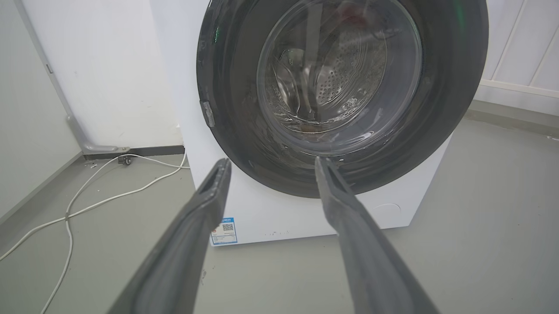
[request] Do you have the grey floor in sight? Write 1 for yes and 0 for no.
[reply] 1
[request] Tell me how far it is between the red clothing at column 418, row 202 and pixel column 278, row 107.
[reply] can't see any red clothing
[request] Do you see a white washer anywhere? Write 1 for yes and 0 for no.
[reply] 1
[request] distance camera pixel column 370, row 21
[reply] 38.2 cm
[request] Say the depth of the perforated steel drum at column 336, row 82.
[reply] 47.1 cm
